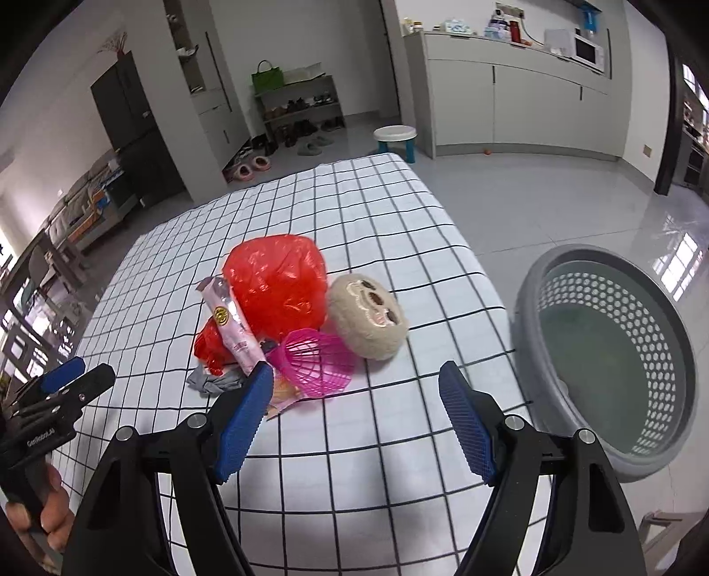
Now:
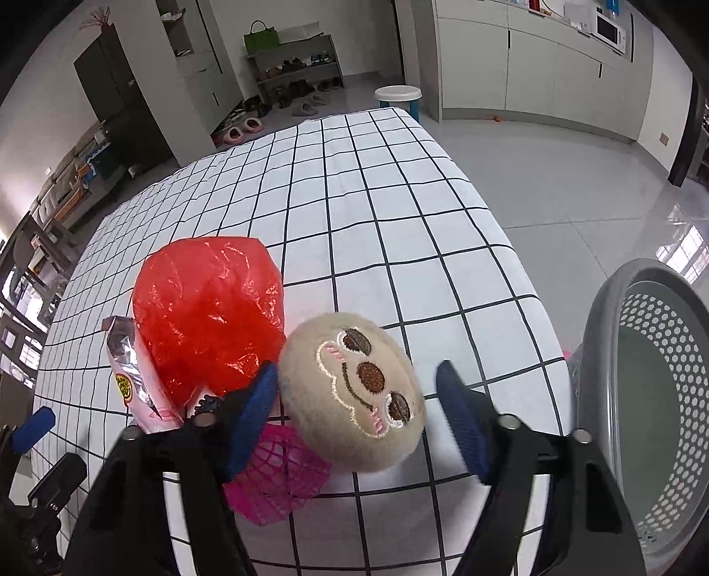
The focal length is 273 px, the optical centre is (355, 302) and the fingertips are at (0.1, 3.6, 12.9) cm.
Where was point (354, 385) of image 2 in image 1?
[367, 300]
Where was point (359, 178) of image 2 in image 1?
[364, 209]
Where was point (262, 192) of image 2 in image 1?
[293, 218]
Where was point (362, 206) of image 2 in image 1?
[367, 227]
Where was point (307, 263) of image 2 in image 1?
[333, 261]
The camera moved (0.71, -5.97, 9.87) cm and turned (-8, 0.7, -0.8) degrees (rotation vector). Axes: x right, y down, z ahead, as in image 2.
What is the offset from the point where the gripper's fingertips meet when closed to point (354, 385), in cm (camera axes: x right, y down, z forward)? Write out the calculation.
Match in image 1: (367, 300)
Lens distortion: small
With the camera's turn undone = (367, 300) rotated by (8, -0.7, 0.8) degrees = (364, 262)
Shift in y = 262 - 385 = -123 px
Pixels from centre = 262 - 302 = -40 px
Depth = (focal length * move down - pixels from centre * move ahead) / shift = (273 * (-5.97) - (-40) * 9.87) / (-123) = (-1629.81 - (-394.8)) / (-123) = -1235.01 / (-123) = 10.0 cm
Right of the camera = (x - centre x) * depth / focal length = (354 - 355) * 10.0 / 273 = 0.0 cm
Down from the camera = (y - centre y) * depth / focal length = (385 - 302) * 10.0 / 273 = 3.0 cm
Offset = (right, down, depth) - fingertips = (0.0, 3.0, 10.0) - (0.1, 3.6, 12.9) = (-0.1, -0.6, -2.9) cm
Between the fingers? maybe
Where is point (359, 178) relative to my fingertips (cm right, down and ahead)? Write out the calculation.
Match in image 1: (364, 209)
Lens distortion: too large to triangulate
Depth: about 25.3 cm
Right of the camera: about 0.4 cm
Down from the camera: about -12.5 cm
Offset = (right, down, depth) - fingertips = (0.4, -12.5, 25.3) - (0.1, 3.6, 12.9) = (0.3, -16.1, 12.4) cm
Between the fingers? no
